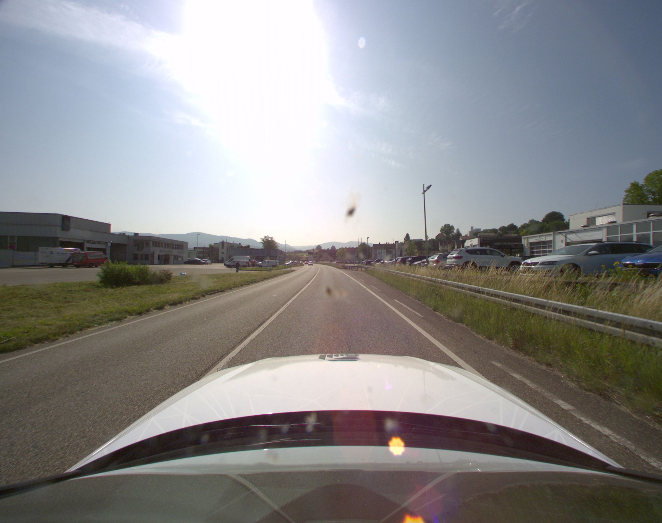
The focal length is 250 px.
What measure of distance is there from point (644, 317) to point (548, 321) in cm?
116

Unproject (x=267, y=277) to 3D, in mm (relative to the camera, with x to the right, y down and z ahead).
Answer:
(-6422, 1669, 23417)

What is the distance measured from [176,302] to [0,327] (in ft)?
13.5

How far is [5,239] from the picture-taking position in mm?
40251

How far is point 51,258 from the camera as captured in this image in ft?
116

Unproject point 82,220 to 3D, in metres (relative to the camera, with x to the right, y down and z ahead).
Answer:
(-46.31, -7.14, 45.24)

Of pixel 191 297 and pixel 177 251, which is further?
pixel 177 251

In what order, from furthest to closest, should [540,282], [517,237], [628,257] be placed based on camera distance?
[517,237]
[628,257]
[540,282]

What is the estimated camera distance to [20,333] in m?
5.09

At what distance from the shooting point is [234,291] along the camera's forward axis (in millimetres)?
14098

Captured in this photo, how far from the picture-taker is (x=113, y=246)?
185 feet

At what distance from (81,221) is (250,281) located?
160 ft

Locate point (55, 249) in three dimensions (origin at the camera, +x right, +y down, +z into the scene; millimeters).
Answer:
(-40011, -1492, 35321)

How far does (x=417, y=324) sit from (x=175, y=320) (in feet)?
21.4

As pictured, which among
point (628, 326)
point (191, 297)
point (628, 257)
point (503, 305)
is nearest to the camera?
point (628, 326)

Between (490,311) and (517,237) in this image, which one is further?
(517,237)

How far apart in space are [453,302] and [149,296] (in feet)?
38.2

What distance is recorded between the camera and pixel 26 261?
36.4 m

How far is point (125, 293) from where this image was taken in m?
10.9

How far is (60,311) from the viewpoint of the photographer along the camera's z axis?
7093 millimetres

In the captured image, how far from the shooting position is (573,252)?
918cm

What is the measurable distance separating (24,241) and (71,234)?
5.63 meters

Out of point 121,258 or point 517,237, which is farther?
point 121,258
